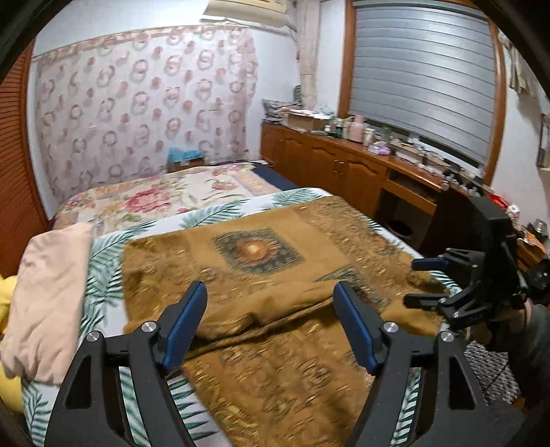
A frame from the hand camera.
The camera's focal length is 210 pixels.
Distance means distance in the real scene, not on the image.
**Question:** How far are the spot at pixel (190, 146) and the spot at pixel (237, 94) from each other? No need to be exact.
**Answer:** Roughly 0.7 m

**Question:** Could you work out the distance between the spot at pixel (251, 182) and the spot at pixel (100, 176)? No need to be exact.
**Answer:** Roughly 1.5 m

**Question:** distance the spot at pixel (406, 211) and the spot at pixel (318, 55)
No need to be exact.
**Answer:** Roughly 1.8 m

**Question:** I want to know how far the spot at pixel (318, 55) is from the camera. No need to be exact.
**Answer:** Roughly 1.6 m

